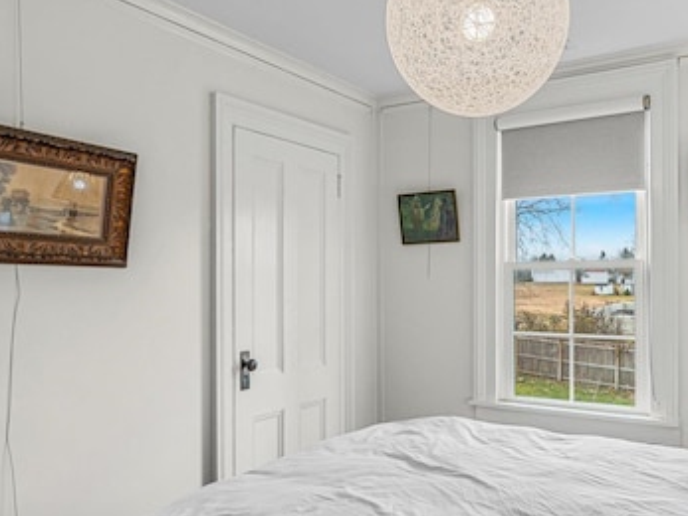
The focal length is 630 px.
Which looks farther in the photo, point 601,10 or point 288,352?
point 288,352

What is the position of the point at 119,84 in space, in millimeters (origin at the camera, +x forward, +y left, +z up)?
(2720, 878, 685)

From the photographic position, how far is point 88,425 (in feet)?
8.25

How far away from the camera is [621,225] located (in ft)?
10.6

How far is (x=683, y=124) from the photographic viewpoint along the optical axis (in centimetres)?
300

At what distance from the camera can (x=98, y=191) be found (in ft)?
8.30

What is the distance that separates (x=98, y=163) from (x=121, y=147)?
22cm

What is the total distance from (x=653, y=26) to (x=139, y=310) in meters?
2.60

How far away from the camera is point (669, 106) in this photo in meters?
3.03

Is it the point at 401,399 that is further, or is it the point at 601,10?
the point at 401,399

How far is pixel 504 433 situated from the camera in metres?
2.30

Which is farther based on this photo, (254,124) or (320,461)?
(254,124)

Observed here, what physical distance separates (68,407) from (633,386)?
2629 millimetres

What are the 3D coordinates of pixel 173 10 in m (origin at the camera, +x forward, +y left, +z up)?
(2.89, 0.71, 1.04)

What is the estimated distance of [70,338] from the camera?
2.49m

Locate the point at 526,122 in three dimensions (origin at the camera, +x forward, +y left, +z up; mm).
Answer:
(3457, -1021, 751)

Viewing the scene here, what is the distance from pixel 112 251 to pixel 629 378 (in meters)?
2.55

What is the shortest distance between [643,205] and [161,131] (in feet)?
7.75

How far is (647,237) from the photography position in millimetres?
3112

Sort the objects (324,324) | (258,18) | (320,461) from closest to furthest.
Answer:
(320,461)
(258,18)
(324,324)

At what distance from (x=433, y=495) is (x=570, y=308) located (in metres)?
2.03

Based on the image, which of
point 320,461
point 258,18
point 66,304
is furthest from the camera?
point 258,18

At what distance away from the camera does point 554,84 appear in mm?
3377
